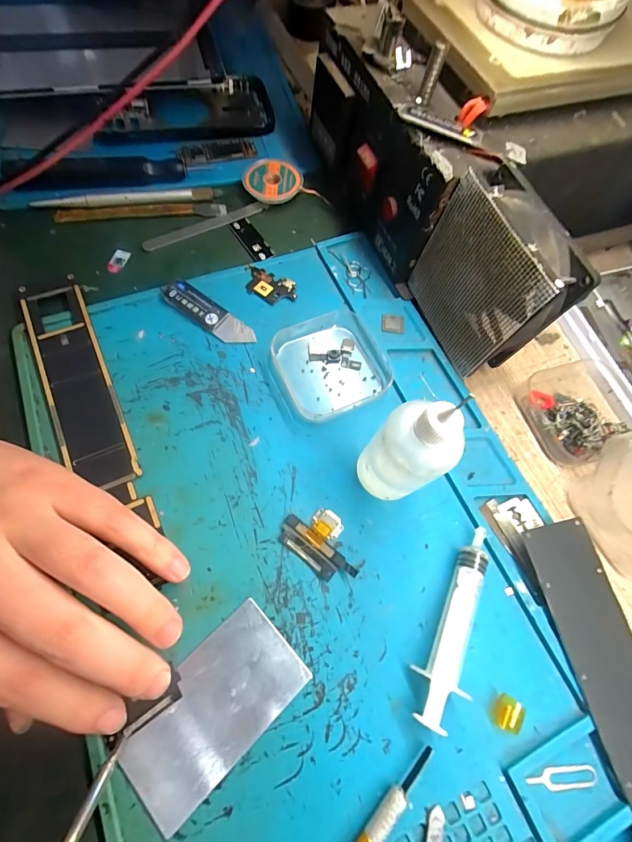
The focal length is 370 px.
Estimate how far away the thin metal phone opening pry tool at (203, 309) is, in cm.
24.1
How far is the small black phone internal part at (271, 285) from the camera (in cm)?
25.6
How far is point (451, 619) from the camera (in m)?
0.173
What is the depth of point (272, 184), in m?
0.279
